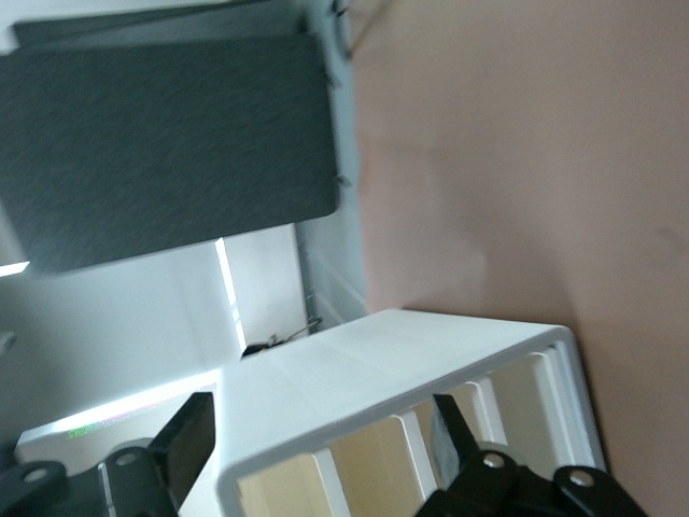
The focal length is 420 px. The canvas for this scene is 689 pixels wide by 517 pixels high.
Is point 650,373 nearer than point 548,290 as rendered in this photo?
Yes

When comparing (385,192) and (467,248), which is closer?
(467,248)

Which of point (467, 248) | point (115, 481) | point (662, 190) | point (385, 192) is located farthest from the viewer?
point (385, 192)

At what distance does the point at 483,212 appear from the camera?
42.1 cm

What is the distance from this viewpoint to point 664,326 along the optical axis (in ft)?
0.899

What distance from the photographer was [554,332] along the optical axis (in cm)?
33.5

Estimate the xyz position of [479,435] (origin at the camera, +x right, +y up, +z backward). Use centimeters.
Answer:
(10.7, -14.0, -33.6)

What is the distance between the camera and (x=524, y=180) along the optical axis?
14.15 inches

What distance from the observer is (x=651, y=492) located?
31.3cm

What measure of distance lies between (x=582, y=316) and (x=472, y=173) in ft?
0.565

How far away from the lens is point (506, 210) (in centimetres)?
38.8

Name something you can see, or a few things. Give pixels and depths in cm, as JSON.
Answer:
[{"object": "cabinet", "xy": [378, 378], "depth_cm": 33.6}]

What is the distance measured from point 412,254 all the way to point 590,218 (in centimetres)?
29.4

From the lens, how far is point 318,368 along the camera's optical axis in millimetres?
415

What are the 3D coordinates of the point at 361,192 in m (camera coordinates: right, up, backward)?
(0.022, 0.120, -0.709)

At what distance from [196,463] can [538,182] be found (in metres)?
0.323

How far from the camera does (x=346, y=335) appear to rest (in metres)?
0.540

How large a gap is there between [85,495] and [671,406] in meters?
0.340
